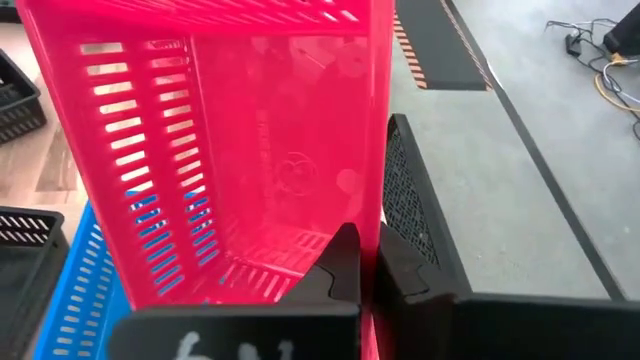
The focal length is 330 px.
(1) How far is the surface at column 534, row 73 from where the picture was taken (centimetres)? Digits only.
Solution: 210.2
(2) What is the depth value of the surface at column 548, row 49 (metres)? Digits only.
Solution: 2.286
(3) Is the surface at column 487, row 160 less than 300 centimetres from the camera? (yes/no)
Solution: yes
